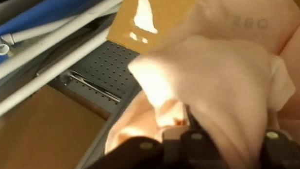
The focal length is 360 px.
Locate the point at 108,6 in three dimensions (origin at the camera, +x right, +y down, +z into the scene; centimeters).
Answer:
(-12.3, -23.0, 104.9)

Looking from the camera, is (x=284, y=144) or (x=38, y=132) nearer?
(x=284, y=144)

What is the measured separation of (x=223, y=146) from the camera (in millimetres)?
131

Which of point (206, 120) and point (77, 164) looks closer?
point (206, 120)

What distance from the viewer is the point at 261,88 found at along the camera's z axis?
0.144 meters

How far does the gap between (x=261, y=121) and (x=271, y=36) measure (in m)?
0.068

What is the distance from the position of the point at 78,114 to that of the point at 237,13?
930 millimetres

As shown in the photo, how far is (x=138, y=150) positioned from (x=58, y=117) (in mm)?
987

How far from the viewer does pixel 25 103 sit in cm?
108.1

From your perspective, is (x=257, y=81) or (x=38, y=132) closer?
(x=257, y=81)

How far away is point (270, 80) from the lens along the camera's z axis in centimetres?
15.0

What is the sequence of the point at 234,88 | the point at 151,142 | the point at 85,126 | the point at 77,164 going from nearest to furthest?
the point at 151,142 → the point at 234,88 → the point at 77,164 → the point at 85,126

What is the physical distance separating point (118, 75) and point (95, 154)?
10.91 inches

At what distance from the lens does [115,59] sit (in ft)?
3.879

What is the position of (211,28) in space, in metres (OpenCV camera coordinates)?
(0.033, -0.030, 0.189)

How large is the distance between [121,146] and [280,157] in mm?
51

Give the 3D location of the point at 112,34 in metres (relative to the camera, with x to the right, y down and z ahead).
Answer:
(-0.051, -0.066, 0.472)

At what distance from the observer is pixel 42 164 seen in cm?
96.5

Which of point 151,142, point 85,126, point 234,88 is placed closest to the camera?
point 151,142

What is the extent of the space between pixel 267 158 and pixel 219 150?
1.7 centimetres

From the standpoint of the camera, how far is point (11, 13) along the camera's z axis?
122.1 centimetres

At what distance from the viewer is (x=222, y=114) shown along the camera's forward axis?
0.452 ft

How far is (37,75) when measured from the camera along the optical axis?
1.106 meters
